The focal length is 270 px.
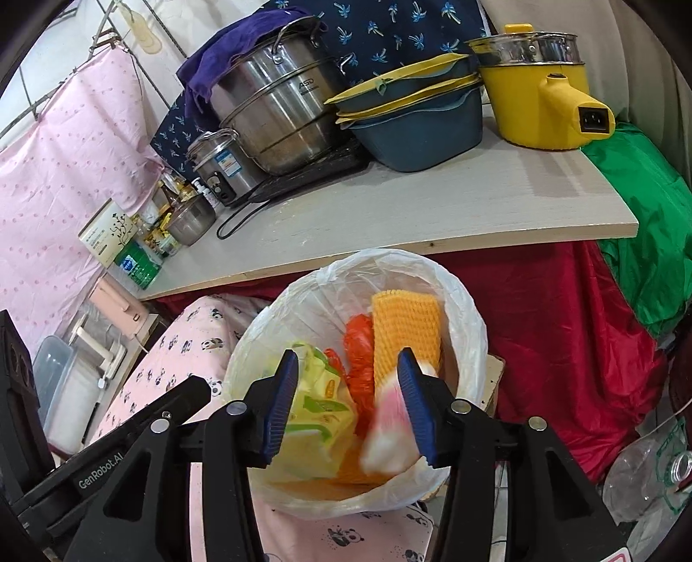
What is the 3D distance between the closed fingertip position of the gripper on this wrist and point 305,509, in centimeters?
11.1

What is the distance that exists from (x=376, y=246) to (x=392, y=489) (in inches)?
8.53

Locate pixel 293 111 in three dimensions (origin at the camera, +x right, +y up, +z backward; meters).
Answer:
(-0.098, 0.320, -0.393)

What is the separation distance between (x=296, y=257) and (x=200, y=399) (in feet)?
0.761

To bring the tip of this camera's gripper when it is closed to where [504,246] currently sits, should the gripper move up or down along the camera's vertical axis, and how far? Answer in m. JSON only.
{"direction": "up", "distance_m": 0.075}

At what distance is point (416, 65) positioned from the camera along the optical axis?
13.62 inches

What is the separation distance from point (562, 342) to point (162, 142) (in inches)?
61.79

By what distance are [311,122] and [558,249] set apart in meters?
0.452

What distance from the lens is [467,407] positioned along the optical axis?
0.075 m

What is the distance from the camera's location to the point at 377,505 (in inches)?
4.62

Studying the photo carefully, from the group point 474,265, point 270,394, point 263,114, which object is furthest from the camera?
point 263,114

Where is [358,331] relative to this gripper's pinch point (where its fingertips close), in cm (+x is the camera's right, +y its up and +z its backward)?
(1.1, -1.0, -17.0)

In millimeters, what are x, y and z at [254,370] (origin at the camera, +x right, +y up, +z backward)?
(-107, -92, -285)

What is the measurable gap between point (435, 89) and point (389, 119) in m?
0.069

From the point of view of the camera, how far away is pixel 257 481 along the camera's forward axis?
15.4 cm

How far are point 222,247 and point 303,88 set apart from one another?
14.51 inches

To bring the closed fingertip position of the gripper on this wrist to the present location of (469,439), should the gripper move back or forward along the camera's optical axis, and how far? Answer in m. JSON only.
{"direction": "back", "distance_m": 0.067}

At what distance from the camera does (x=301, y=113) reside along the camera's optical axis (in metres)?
0.399

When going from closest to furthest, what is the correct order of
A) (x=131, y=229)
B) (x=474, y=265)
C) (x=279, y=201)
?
1. (x=474, y=265)
2. (x=279, y=201)
3. (x=131, y=229)

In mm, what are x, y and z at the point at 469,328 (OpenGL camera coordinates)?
(81, -25, -165)

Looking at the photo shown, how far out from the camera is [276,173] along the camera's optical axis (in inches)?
20.62

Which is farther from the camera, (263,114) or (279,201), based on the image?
(279,201)

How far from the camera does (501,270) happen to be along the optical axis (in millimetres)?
343

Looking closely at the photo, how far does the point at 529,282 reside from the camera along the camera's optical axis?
0.326 meters

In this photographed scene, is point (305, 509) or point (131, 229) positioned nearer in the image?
point (305, 509)

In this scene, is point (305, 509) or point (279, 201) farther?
point (279, 201)

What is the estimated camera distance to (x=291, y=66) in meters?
0.338
